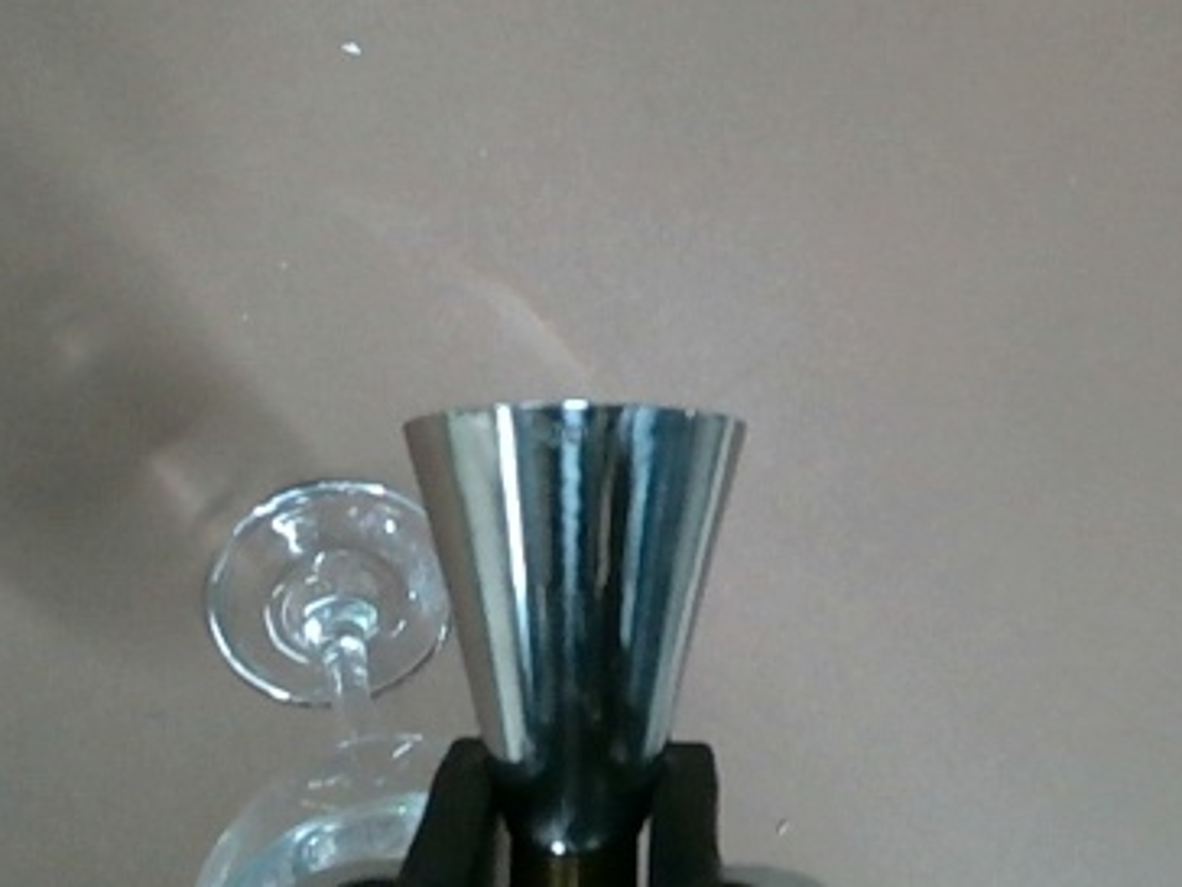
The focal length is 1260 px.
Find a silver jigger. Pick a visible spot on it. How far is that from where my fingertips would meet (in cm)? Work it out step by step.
Where the fingertips would meet: pixel (577, 867), depth ≈ 16.4 cm
Silver jigger: pixel (569, 508), depth ≈ 13.3 cm
Forward = object depth - fingertip depth = 13.3 - 16.4 = -3.1 cm
Right of the fingertips ≈ 0.1 cm
Down from the fingertips ≈ -5.0 cm
Distance = √(forward² + right² + down²) = √((-3.1)² + 0.1² + (-5.0)²) = 5.9 cm
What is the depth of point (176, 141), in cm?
30.3
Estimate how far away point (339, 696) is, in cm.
36.2
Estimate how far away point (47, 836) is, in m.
0.353
